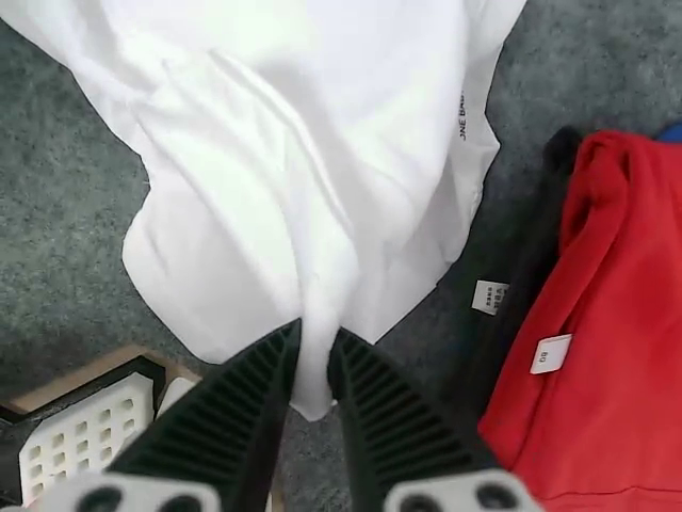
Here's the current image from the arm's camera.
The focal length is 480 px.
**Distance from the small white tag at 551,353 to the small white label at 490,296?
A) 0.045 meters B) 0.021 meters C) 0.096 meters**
A

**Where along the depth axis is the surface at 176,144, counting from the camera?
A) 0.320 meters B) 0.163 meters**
B

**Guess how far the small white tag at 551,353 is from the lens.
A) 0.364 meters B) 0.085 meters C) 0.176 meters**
C

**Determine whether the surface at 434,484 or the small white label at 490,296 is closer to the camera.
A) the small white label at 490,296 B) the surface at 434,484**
B

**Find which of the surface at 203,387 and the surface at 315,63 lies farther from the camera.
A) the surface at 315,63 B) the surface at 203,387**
A

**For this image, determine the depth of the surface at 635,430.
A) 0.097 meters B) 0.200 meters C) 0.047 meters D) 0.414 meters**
B

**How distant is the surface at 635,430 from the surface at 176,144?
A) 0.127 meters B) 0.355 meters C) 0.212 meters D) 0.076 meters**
C

